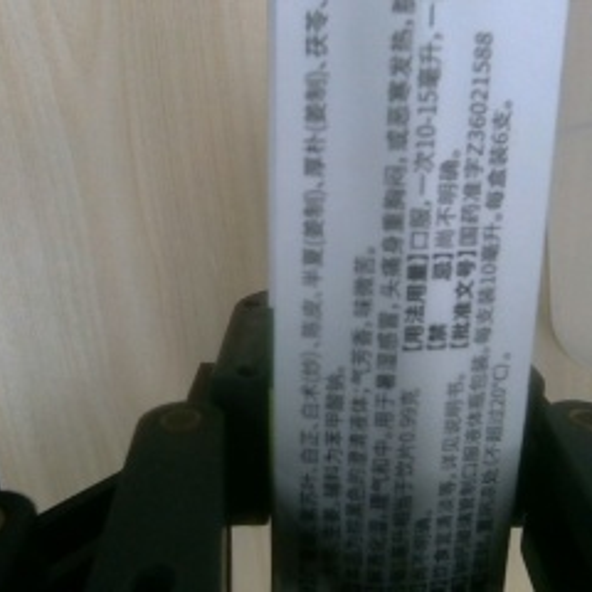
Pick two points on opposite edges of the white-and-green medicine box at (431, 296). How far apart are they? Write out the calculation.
Real span ≈ 3.2 cm
Edge pixels: (270, 296), (536, 296)
Span in pixels = 536 − 270 = 266 px
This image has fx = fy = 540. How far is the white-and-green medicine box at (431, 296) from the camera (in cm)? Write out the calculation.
Distance = focal length × real span ÷ span in pixels = 540 × 3.2 ÷ 266 = 6.5 cm
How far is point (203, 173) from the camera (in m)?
0.189
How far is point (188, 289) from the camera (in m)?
0.198
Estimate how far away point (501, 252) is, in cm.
6.1
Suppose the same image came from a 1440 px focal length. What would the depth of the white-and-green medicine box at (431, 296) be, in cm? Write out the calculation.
Distance = focal length × real span ÷ span in pixels = 1440 × 3.2 ÷ 266 = 17.3 cm
